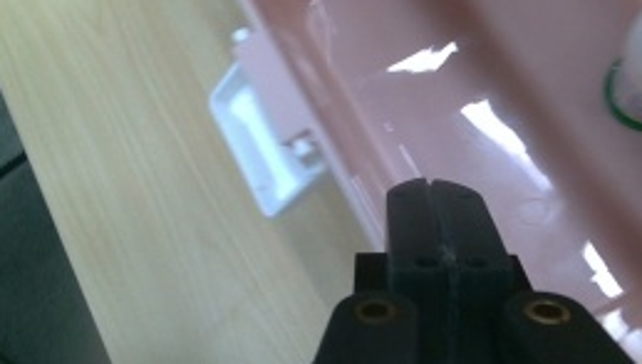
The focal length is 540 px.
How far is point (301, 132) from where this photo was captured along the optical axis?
14.5cm

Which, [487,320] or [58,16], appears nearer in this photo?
[487,320]

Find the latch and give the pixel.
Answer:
(268, 137)

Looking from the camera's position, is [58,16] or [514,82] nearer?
[514,82]

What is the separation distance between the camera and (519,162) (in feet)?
0.79

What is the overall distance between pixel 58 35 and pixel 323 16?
16.2 centimetres

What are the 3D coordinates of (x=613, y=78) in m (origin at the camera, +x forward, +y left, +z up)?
(0.224, -0.128, 0.046)

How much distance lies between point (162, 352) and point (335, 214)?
0.11 metres

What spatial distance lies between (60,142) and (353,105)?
16.8 centimetres

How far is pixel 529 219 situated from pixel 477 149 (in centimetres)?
4.0

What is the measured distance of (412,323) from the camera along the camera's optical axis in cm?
7.0

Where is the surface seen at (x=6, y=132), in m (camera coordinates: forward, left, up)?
(1.142, 0.617, 0.097)

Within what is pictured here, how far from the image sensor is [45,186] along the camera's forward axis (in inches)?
12.38

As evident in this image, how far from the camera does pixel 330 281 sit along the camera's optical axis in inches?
10.13

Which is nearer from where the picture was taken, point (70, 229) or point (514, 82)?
point (514, 82)

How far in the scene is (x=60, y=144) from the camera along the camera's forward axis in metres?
0.32

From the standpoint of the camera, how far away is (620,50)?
9.22 inches

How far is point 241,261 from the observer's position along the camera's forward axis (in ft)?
0.89
